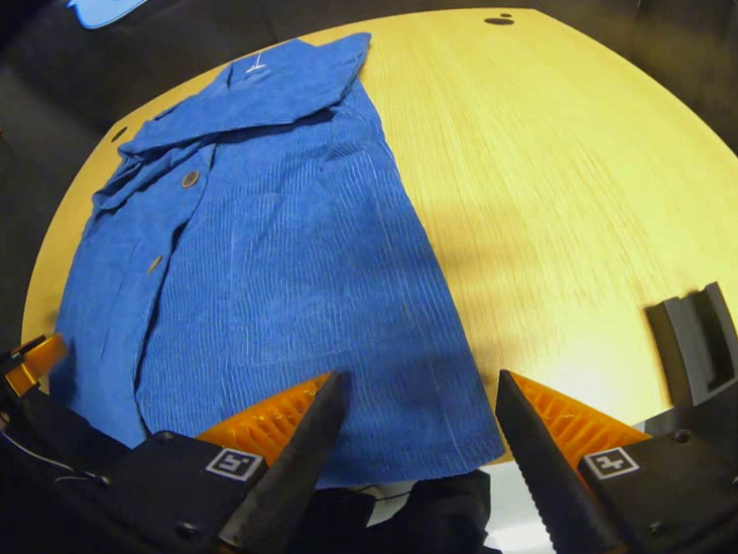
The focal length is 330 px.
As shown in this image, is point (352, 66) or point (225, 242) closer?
point (225, 242)

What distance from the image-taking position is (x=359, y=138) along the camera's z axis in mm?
226

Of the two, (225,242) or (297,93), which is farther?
(297,93)

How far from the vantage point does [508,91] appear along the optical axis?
0.24 metres

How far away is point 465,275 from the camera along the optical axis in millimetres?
168

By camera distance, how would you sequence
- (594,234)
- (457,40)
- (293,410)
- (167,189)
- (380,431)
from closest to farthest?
(293,410), (380,431), (594,234), (167,189), (457,40)

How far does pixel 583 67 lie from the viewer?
0.25 meters

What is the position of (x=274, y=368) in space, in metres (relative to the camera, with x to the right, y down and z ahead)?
(-0.052, 0.056, 0.164)

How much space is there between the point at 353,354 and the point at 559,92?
1.062ft

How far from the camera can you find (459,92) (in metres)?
0.25

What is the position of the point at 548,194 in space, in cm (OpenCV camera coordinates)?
(11.5, -6.0, 17.8)

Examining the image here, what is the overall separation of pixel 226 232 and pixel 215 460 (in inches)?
7.12

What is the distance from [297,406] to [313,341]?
52 millimetres

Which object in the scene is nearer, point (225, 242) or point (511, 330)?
point (511, 330)

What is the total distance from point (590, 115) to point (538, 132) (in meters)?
0.07

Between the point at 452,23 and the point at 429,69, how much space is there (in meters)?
0.28

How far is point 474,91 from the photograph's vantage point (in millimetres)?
249

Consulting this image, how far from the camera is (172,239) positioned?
0.729 feet

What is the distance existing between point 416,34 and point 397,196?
425 mm

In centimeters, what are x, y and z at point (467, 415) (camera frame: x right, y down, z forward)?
(4.3, 7.3, 13.2)

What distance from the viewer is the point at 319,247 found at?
192 millimetres

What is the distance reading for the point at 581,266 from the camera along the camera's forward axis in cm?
15.2

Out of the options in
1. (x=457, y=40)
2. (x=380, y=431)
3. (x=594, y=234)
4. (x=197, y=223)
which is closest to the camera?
(x=380, y=431)
